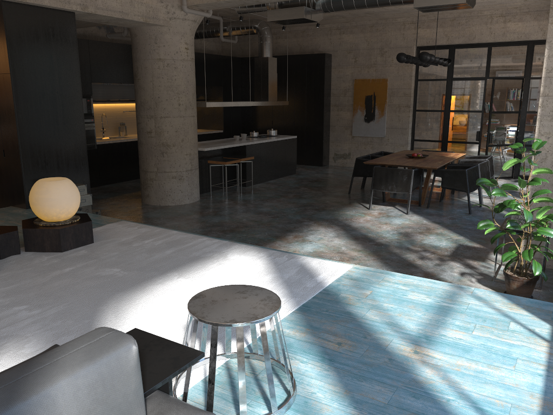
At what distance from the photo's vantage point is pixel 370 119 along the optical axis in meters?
12.7

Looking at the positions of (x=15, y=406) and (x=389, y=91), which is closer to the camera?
(x=15, y=406)

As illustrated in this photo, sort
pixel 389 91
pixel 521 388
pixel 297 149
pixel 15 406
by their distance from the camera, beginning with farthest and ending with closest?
1. pixel 297 149
2. pixel 389 91
3. pixel 521 388
4. pixel 15 406

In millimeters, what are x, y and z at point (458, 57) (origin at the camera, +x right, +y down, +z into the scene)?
(4395, -3614, 11549)

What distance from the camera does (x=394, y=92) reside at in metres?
12.3

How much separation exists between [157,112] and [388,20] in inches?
271

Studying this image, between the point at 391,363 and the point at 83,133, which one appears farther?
the point at 83,133

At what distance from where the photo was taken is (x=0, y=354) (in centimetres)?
275

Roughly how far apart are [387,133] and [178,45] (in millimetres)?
6472

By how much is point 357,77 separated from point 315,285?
10.0m

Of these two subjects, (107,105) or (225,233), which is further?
(107,105)

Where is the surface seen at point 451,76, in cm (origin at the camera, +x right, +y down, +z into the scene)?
(427, -319, 1168)

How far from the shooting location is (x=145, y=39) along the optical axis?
7946 mm

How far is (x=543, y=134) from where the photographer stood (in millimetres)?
5220

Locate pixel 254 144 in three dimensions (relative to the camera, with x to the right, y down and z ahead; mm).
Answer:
(-484, -1358, 10338)

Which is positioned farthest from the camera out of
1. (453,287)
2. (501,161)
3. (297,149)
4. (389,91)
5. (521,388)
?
(297,149)

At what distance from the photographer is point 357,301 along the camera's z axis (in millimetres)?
3474

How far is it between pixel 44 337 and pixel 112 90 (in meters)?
9.72

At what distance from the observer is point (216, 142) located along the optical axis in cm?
1006

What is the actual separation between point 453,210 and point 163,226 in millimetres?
4836

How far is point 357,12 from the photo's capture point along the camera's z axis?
36.2 feet

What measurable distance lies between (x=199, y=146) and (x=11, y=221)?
4304mm

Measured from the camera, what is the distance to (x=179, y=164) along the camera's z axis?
8.46 m
